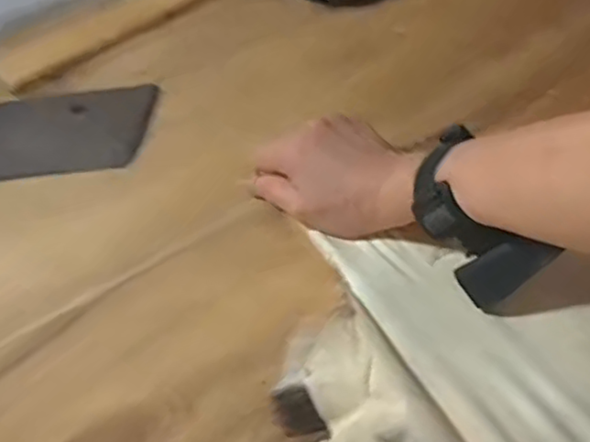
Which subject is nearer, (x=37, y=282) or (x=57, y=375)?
(x=57, y=375)

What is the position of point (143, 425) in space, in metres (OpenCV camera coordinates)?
(-0.096, 0.130, 0.426)

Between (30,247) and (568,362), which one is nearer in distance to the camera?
(568,362)

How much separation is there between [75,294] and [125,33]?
291mm

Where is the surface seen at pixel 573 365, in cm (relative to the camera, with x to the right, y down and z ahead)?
(17.0, 8.9, 40.3)

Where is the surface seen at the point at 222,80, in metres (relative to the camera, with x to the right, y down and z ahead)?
(-0.065, -0.125, 0.605)

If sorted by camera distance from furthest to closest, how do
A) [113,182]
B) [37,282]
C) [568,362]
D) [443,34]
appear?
[443,34]
[113,182]
[37,282]
[568,362]

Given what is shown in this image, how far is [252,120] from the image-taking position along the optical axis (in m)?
0.574

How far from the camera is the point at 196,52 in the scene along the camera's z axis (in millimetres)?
628

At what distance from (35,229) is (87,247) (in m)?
0.047

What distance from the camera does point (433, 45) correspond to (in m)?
0.622

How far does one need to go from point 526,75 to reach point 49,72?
437 millimetres

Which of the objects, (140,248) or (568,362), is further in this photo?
(140,248)

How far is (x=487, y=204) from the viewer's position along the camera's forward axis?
37.8cm

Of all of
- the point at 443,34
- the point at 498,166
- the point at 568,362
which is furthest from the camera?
the point at 443,34

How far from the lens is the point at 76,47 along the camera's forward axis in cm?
65.6

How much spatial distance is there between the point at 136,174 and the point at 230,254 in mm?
120

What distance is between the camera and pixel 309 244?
49.0 cm

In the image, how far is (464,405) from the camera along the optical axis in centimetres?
39.6

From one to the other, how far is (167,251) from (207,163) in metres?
0.088

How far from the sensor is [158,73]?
0.619 meters

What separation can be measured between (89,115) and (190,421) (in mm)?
302

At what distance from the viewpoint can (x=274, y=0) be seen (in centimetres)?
66.9
